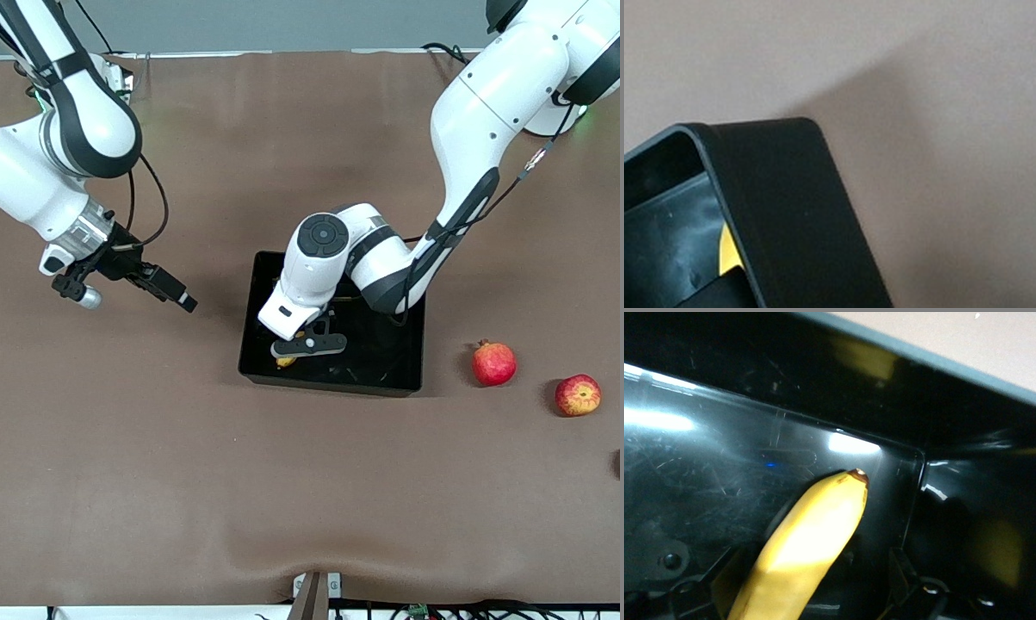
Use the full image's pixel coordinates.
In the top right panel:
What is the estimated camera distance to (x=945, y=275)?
1.105 ft

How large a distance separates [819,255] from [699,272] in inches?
6.07

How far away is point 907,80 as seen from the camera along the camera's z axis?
325 millimetres

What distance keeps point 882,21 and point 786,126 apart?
0.252 feet

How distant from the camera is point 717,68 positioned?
0.40 metres

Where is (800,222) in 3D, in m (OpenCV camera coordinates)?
(-0.015, 0.035, 0.319)

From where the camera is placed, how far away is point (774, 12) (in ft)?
1.20

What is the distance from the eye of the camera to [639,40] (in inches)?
17.32

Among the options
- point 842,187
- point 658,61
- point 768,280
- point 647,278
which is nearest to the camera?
point 768,280

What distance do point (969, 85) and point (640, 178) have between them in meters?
0.20

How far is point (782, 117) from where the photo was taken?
379mm

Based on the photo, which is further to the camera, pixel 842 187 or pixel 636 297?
pixel 636 297

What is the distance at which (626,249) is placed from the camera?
48.8 centimetres

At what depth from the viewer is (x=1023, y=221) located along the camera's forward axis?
1.001ft

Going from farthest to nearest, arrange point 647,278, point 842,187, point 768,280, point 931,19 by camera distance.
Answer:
1. point 647,278
2. point 842,187
3. point 931,19
4. point 768,280

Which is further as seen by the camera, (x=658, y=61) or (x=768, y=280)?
(x=658, y=61)

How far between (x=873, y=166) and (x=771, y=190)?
0.221 ft

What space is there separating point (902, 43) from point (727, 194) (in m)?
0.12

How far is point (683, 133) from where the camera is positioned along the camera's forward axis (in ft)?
0.95

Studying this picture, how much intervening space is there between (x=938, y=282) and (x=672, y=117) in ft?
0.71

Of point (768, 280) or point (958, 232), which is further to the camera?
point (958, 232)

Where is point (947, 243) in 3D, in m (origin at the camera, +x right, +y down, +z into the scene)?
(0.062, 0.047, 0.332)

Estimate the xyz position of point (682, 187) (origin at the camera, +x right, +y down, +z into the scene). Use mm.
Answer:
(-105, 23, 435)
